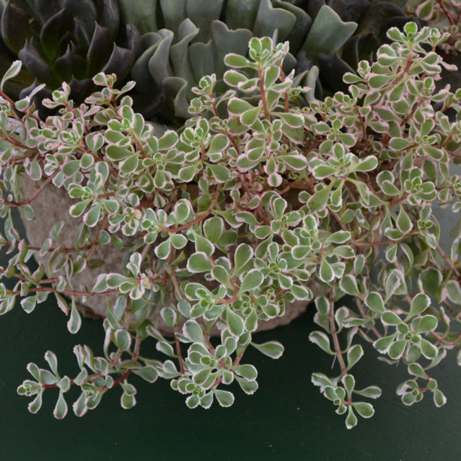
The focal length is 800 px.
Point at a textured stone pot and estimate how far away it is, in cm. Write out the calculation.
Position in the image: (109, 254)
Opposite edges: (22, 218), (284, 324)
Size in pixels = √((284 - 22)² + (324 - 218)²) = 283 px
Real size ≈ 20.0 cm
Distance = focal length · real size / size in pixels = 800 · 20.0 / 283 = 56.5 cm
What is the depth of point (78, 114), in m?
0.47
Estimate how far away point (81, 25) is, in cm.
50.9
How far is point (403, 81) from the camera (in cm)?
45.6
